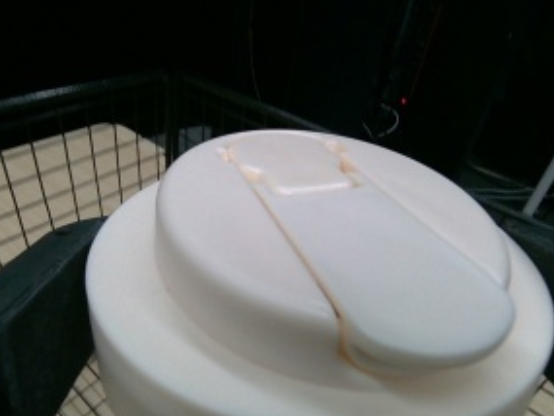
Input: the depth at the surface at x=551, y=158 in cm?
Output: Around 165.9 cm.
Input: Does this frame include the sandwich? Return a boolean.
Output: False
